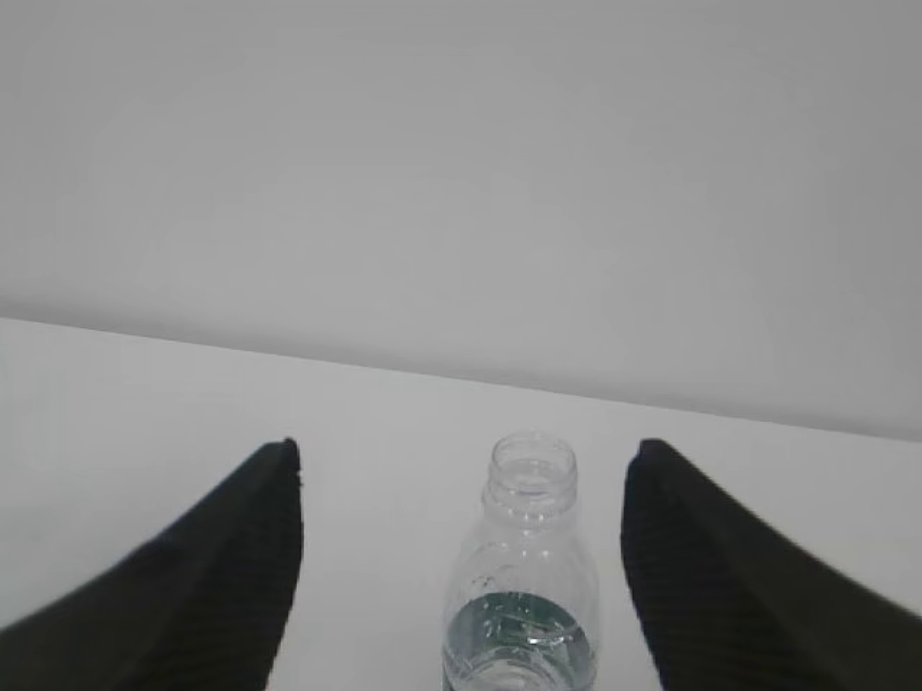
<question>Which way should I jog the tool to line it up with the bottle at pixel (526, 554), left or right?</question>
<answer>right</answer>
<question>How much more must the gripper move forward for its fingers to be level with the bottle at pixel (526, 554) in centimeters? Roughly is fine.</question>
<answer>~8 cm</answer>
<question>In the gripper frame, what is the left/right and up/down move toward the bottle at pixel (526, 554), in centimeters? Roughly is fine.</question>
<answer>right: 2 cm / down: 10 cm</answer>
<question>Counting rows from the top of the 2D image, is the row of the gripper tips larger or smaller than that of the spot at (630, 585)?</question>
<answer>smaller</answer>
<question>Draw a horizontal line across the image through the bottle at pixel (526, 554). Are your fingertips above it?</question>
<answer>yes</answer>
